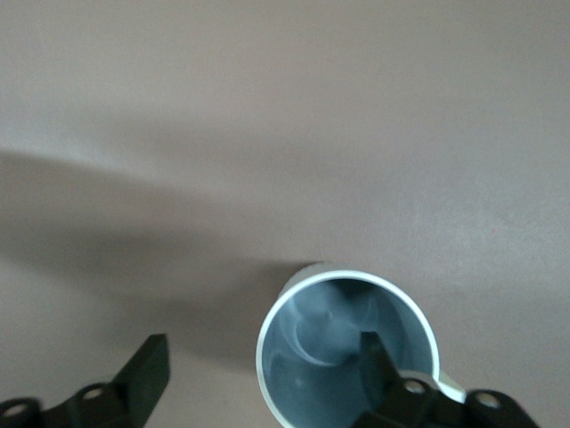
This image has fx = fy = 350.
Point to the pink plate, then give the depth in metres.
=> Can't see any pink plate
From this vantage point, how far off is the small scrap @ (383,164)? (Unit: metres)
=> Not in the image
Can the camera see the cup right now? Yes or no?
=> Yes
